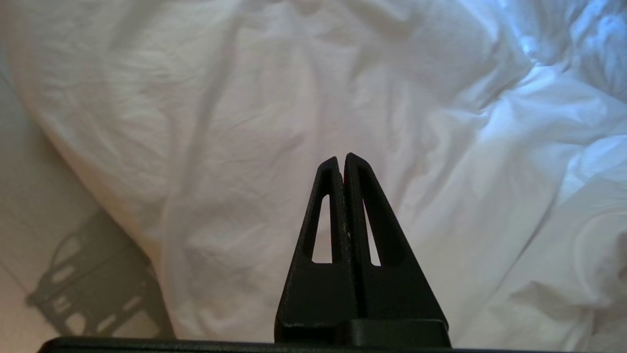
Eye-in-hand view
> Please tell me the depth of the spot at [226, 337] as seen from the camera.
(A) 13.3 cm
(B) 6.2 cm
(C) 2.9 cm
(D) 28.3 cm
(D)
